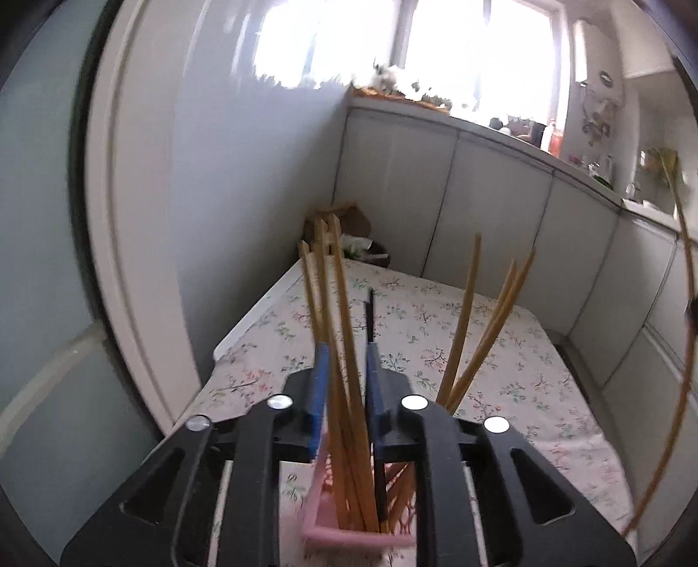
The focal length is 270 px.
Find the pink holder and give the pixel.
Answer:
(349, 539)

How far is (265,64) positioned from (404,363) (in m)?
0.552

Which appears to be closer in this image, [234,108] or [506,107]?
[234,108]

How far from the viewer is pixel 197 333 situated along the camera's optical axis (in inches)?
16.66

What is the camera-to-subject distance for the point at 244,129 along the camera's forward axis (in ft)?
1.249

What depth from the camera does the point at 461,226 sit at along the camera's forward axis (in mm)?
909

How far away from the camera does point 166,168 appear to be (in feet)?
0.492

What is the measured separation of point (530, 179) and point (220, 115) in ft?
3.196

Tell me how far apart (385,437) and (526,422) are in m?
0.347

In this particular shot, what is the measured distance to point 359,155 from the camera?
0.898 m

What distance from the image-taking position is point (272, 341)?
0.340 meters

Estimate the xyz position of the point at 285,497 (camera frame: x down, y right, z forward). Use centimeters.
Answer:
(17.9, -5.4, 17.2)

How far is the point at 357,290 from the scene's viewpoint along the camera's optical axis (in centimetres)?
51.1

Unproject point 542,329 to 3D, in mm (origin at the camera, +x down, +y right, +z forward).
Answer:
(98, 442, 497)

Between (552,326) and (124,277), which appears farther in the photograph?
(552,326)

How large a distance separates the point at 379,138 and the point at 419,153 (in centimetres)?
15.1

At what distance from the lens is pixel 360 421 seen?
13.2cm

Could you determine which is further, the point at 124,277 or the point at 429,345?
the point at 429,345
